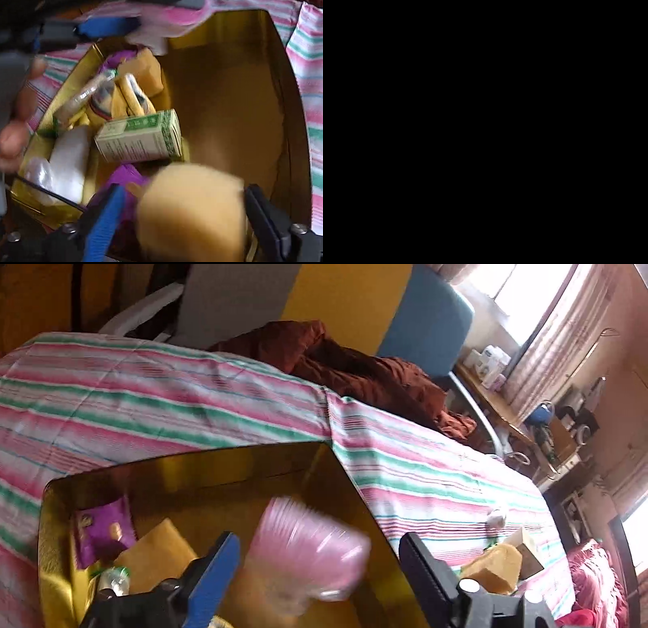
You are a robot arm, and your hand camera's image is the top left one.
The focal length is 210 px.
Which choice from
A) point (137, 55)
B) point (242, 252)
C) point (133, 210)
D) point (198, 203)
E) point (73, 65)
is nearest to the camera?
point (242, 252)

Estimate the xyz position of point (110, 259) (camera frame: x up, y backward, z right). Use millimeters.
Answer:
(-112, -151, -48)

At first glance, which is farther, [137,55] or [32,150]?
[137,55]

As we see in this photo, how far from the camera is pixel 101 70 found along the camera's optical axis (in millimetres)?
292

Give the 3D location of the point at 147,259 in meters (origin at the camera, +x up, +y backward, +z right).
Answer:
(-0.084, -0.115, -0.011)

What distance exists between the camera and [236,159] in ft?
0.551

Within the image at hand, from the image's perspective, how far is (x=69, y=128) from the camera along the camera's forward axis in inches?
9.33

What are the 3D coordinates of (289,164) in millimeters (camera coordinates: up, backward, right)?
(-28, -144, 104)

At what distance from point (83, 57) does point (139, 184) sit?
0.234 m

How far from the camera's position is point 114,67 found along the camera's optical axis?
275 millimetres

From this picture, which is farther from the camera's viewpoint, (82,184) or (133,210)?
(82,184)

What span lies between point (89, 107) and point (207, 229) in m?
0.157

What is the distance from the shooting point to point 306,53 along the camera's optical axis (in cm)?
20.9

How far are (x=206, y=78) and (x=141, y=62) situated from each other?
0.267 ft

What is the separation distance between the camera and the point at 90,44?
44.8 cm

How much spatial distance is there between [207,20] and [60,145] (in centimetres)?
24.3

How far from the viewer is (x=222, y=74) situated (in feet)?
0.754

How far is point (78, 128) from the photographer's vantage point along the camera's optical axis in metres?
0.233

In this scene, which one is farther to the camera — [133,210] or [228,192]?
[133,210]

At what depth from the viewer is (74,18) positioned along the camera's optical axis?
0.825 m

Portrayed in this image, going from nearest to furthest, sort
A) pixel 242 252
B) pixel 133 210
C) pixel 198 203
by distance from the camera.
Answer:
pixel 242 252 → pixel 198 203 → pixel 133 210

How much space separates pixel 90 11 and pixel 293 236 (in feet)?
2.878

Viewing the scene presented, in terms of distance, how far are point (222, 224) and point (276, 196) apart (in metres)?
0.070
